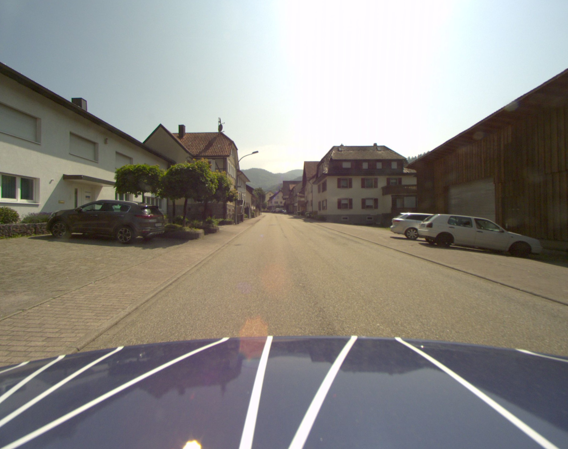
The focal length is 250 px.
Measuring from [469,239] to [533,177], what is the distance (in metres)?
5.71

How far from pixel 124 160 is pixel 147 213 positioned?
11643mm

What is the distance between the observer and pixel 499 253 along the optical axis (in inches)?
447

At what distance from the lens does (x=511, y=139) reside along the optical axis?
13.6m

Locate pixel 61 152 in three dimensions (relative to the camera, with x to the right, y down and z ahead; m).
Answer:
(-11.72, -3.76, 12.26)

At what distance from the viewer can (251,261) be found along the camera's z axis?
8165 mm

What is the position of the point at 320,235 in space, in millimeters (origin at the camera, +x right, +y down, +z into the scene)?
(2299, 654, 16097)

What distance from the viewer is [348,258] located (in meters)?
8.53

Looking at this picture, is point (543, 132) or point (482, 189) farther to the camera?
point (482, 189)

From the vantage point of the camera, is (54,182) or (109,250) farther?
(54,182)

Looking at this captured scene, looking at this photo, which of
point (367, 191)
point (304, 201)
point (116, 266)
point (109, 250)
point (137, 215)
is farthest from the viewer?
point (304, 201)

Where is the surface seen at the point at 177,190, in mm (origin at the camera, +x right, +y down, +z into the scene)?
(-4871, -1568, 10999)

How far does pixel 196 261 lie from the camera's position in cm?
810

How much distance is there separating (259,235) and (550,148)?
1482cm

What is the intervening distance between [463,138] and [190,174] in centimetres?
1716

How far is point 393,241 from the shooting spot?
1306 centimetres

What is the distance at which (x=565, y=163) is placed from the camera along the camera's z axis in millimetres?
10809

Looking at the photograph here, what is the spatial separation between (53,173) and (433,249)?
18.0 m

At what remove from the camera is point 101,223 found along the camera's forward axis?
9120 mm

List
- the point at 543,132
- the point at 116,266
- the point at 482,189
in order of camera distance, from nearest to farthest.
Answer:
the point at 116,266 < the point at 543,132 < the point at 482,189

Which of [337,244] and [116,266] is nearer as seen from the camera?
[116,266]

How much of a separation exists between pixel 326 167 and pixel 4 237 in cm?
3412

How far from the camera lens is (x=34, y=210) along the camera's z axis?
10883mm
